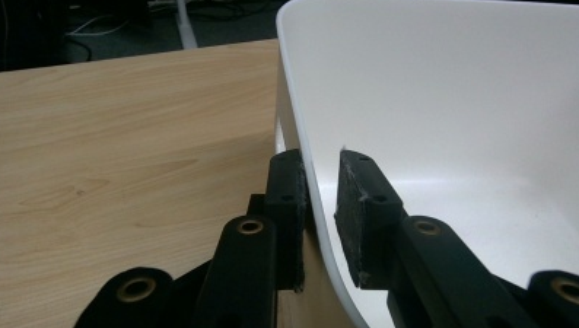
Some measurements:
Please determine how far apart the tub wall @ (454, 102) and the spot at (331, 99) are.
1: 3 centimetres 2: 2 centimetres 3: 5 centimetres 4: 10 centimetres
4
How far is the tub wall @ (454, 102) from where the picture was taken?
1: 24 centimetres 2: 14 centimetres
1
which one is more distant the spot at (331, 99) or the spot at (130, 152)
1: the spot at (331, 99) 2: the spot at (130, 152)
2
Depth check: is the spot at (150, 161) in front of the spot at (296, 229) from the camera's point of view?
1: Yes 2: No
2
